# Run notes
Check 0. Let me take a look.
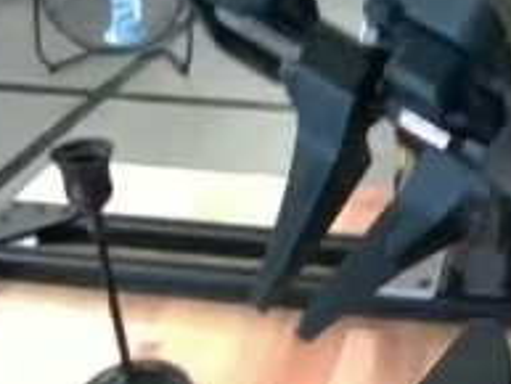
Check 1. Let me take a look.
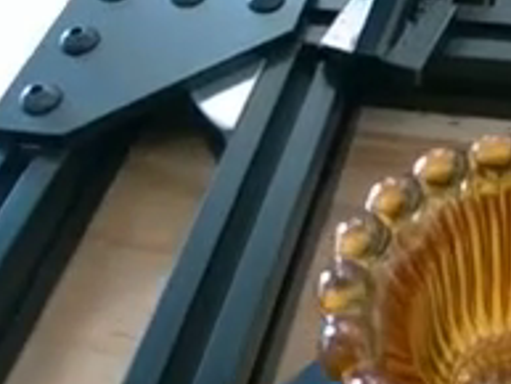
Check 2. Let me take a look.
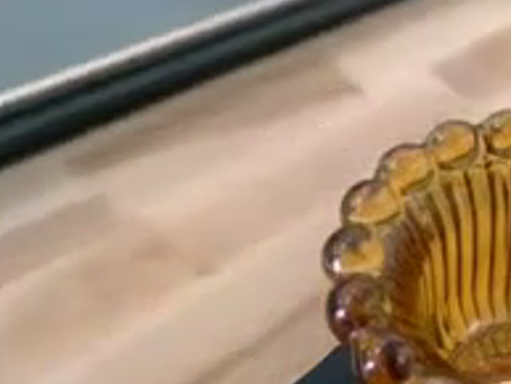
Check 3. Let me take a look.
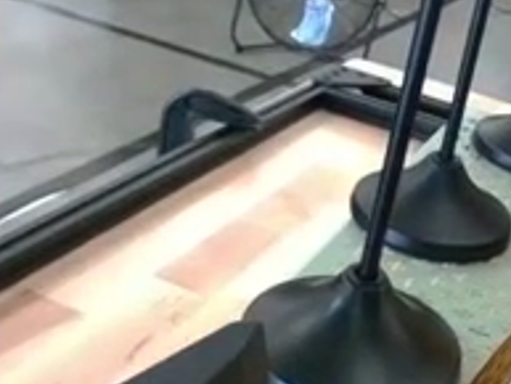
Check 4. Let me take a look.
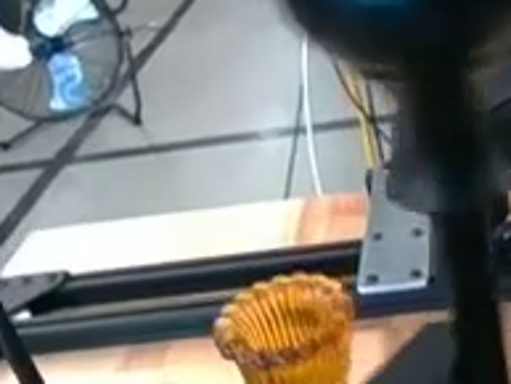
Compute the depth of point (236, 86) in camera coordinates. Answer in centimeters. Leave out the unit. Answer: 340.6
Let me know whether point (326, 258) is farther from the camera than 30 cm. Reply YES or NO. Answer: YES
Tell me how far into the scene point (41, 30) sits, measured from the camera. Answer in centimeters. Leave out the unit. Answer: 352.4
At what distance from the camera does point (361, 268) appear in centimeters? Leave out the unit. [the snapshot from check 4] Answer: 60.7
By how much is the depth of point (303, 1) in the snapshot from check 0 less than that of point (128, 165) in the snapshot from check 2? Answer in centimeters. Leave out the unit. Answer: 13.5
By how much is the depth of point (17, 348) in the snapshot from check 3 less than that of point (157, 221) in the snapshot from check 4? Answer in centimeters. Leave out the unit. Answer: 38.2
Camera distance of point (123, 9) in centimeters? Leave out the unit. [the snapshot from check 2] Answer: 183.6
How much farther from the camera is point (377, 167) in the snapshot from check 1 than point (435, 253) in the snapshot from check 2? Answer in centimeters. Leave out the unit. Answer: 11.3
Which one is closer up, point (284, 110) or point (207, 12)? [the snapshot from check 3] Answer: point (284, 110)
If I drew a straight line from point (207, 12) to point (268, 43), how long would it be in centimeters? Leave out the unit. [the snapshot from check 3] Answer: 31.4
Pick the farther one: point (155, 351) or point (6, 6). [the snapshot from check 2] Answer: point (6, 6)
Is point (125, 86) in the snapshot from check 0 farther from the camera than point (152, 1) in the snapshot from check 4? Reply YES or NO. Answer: NO
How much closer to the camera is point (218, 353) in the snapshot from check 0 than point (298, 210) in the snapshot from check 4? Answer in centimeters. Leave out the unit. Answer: 17.9
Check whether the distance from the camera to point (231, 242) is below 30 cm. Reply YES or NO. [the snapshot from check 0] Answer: NO
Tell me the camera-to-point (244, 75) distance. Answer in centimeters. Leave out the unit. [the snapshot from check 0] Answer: 328.2
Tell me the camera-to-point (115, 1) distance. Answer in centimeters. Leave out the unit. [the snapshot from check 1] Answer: 23.2
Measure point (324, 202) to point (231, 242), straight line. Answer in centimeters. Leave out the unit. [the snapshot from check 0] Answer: 37.7
